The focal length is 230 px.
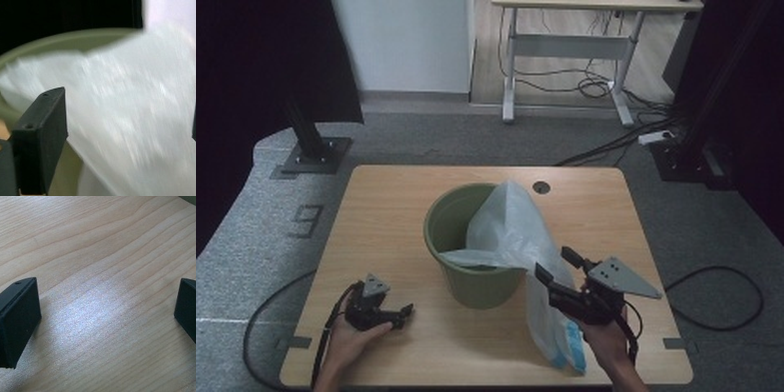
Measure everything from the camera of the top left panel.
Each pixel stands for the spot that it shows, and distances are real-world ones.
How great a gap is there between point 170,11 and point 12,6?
1155 millimetres

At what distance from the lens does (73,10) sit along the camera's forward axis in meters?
1.540

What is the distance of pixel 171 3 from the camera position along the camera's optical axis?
170.8cm

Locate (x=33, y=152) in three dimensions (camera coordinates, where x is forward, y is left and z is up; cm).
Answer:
(7.2, 2.0, -1.7)

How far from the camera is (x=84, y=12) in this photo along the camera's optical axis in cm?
160.9

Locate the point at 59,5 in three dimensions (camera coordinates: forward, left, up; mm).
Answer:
(1469, 246, 595)

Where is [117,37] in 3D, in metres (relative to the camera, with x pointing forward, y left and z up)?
(0.319, -0.028, 0.085)

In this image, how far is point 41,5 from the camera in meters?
1.390

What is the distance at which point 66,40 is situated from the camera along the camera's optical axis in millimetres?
327

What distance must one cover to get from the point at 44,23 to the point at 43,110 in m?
1.471

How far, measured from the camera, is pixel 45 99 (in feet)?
0.304

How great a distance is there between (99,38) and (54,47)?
2.58 inches

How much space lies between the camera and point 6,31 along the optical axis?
1.276 m

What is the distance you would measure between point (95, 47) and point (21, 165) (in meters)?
0.279

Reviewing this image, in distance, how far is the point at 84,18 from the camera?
1.622 metres

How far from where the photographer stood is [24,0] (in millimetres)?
1300
